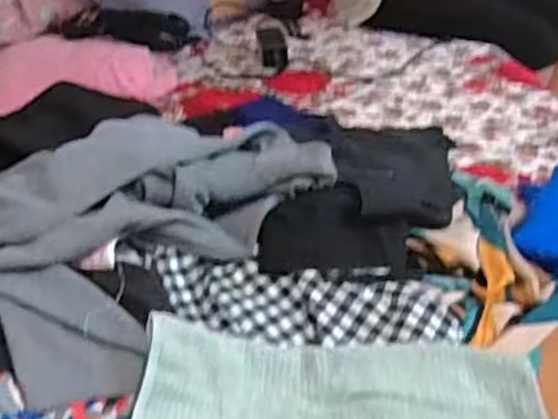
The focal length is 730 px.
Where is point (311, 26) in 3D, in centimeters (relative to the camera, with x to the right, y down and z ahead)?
(6.9, -39.3, 154.0)

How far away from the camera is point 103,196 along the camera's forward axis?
0.661 m

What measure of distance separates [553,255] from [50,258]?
0.500 meters

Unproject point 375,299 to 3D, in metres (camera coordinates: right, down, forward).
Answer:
(0.089, 0.083, 0.684)

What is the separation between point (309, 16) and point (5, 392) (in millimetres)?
1270

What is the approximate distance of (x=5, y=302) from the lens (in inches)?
22.26

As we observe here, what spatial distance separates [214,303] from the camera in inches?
26.23

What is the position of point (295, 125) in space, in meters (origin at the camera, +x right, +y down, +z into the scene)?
(0.024, -0.125, 1.074)

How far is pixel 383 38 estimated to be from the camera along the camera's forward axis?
148.3 centimetres

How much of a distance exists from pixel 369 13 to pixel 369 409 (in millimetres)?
1085

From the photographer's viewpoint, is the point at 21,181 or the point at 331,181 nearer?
the point at 21,181

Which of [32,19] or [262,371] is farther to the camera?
[32,19]

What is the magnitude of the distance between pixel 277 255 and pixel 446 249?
0.178m

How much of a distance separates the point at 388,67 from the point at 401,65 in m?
0.026

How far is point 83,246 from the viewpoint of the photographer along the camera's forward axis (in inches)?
24.63

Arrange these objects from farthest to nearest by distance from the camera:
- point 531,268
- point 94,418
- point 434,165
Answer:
point 434,165 → point 531,268 → point 94,418

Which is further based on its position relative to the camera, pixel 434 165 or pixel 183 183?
pixel 434 165

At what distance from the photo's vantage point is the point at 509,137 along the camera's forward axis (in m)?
1.075

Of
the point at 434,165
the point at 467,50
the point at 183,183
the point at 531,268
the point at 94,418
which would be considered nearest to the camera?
the point at 94,418

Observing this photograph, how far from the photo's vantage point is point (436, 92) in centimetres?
124.2

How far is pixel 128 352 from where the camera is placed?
1.892 feet

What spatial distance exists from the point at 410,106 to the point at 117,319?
29.35 inches

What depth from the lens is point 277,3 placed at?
1.634 metres
